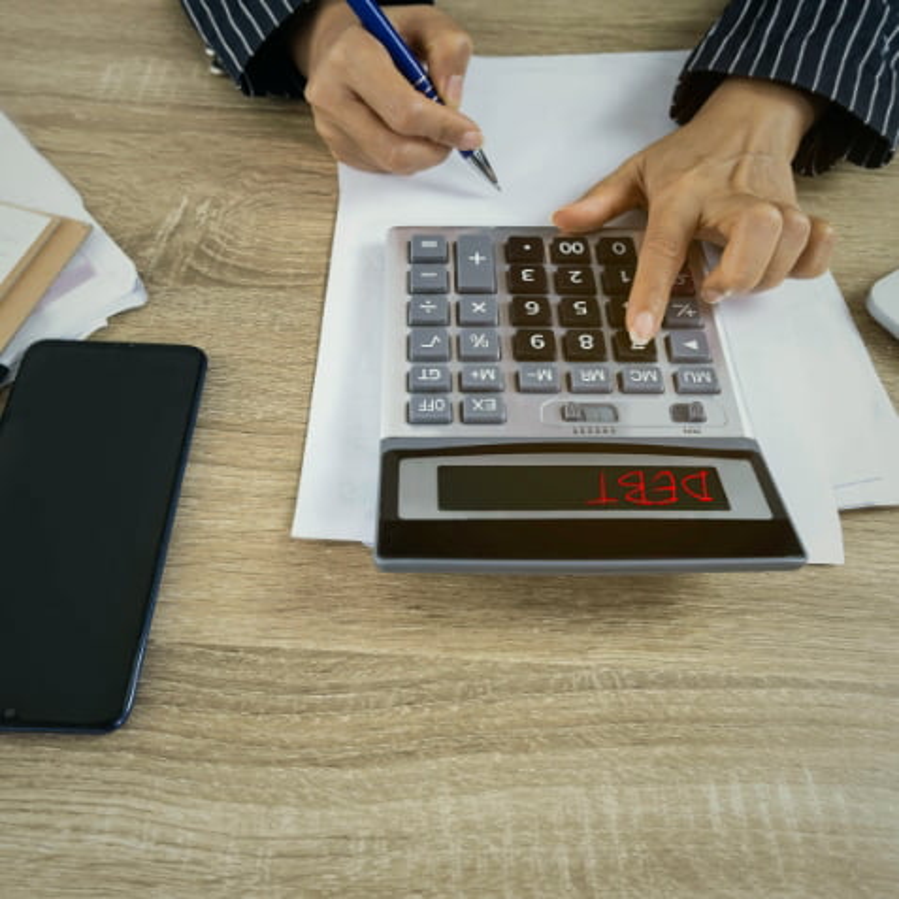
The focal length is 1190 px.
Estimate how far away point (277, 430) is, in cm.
45.7
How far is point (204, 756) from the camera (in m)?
0.39
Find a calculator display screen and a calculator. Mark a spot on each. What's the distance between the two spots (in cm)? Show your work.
Calculator display screen: at (581, 489), depth: about 42.2 cm
Calculator: at (560, 415), depth: about 44.0 cm
Gap across the image: about 2.7 cm
Depth gap = 44.0 - 42.2 = 1.8 cm
Total distance = sqrt(gap across the image^2 + depth gap^2) = sqrt(2.7^2 + 1.8^2) = 3.2 cm
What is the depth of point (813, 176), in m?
0.54
